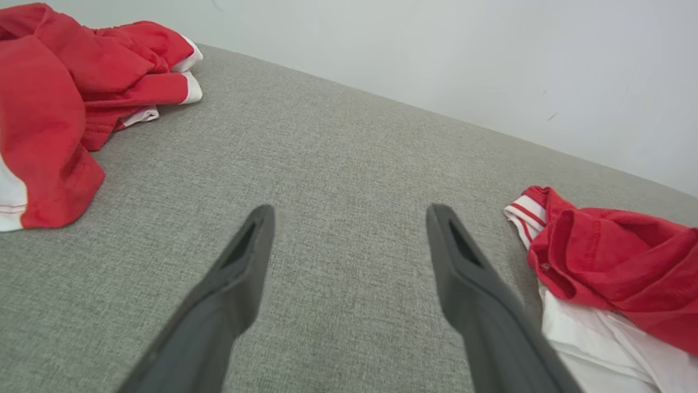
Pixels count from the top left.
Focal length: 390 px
The garment at (690, 277) is how far from the camera in centimetres?
19.3cm
what is distance of the spot at (496, 343) to the camera
(Unit: centimetres)
7.0cm
Which is closer: the spot at (530, 354), the spot at (198, 231)?
The spot at (530, 354)
Depth to the spot at (107, 30), please. (Unit: centimetres)
30.2cm
Between the garment at (690, 277) and the spot at (530, 354), how far is it in centimetres?
19.1cm
Checking: how far is the spot at (663, 48) from my camera right now in centimetres?
54.3cm
